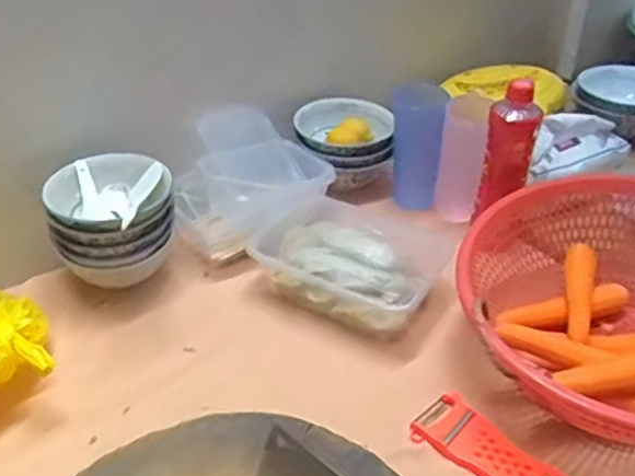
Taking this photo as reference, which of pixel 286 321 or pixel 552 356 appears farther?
pixel 286 321

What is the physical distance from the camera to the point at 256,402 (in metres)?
0.715

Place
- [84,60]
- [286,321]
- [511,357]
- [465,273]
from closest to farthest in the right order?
1. [511,357]
2. [465,273]
3. [286,321]
4. [84,60]

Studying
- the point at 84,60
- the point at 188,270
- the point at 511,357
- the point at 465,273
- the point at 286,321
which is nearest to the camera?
the point at 511,357

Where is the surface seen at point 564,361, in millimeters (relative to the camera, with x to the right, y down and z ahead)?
(237, 119, 673)

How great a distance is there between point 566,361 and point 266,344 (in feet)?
1.014

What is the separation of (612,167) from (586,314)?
294 millimetres

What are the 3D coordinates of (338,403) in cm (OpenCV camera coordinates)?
(2.1, 17.0, 70.4)

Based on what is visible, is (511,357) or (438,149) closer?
(511,357)

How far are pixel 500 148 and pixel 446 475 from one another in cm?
39.1

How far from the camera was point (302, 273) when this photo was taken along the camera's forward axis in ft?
2.606

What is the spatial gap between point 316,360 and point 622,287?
1.224 feet

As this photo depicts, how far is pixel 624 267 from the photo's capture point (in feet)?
2.769

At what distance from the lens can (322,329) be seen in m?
0.786

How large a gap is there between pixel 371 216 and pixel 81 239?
1.189 ft

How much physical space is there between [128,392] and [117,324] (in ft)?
0.365

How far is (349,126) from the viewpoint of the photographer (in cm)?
101.9

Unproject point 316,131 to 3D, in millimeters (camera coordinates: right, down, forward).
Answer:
(-2, -162, 1030)

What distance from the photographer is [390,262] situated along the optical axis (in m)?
0.815

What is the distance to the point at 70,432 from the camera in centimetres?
68.0

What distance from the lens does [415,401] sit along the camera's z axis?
711mm

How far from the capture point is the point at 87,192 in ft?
2.675

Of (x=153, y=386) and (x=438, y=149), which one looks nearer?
(x=153, y=386)
